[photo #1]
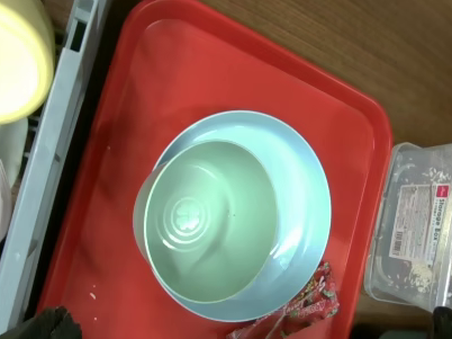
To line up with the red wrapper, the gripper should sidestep right.
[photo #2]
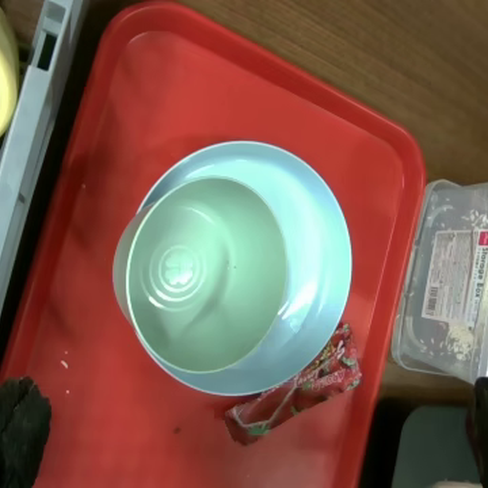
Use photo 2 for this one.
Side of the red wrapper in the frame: right.
